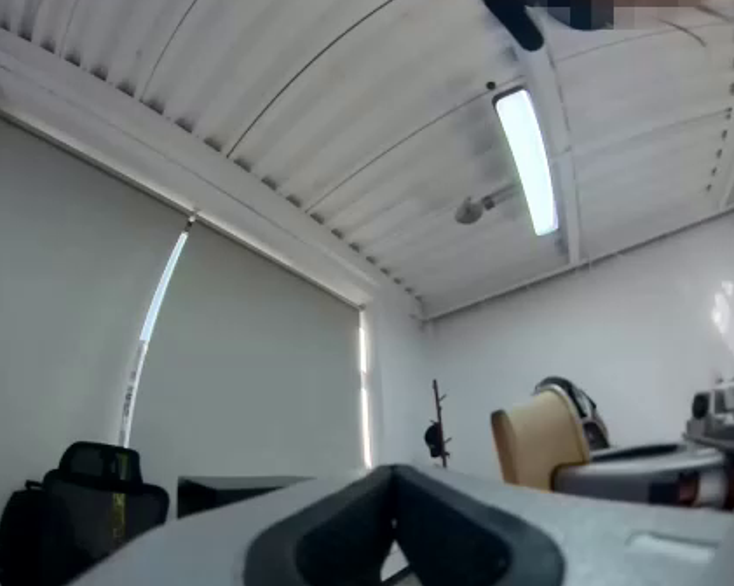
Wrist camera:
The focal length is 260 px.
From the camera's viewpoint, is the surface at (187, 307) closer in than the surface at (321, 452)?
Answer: yes
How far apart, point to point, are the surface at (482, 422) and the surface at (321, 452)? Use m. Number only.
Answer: 1.69
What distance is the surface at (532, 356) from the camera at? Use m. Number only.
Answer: 2.34
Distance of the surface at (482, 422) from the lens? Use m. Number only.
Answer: 2.34
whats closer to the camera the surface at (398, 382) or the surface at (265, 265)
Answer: surface at (265, 265)
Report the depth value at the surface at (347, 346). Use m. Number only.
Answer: 2.34
